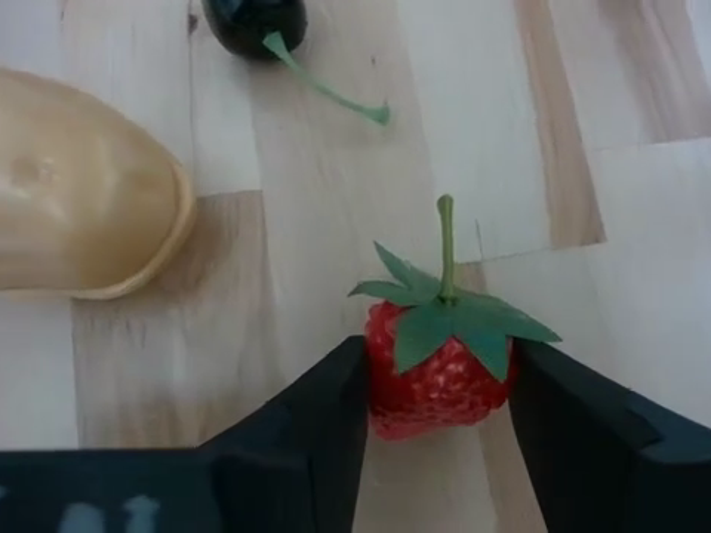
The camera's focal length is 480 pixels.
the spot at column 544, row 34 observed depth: 13cm.
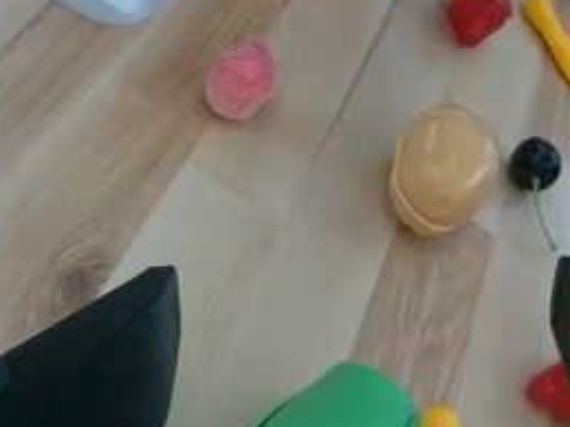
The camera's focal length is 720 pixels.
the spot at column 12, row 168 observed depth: 24cm.
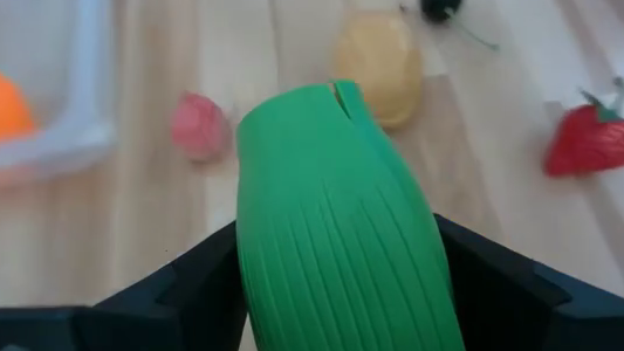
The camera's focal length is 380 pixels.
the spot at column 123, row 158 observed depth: 19cm.
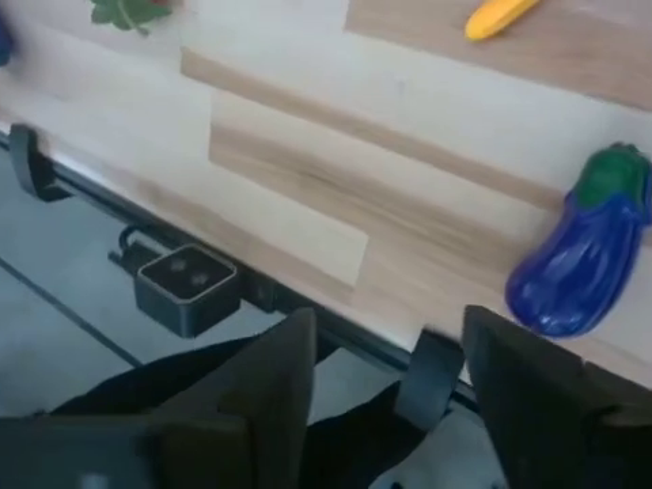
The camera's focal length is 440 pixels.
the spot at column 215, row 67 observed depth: 24cm.
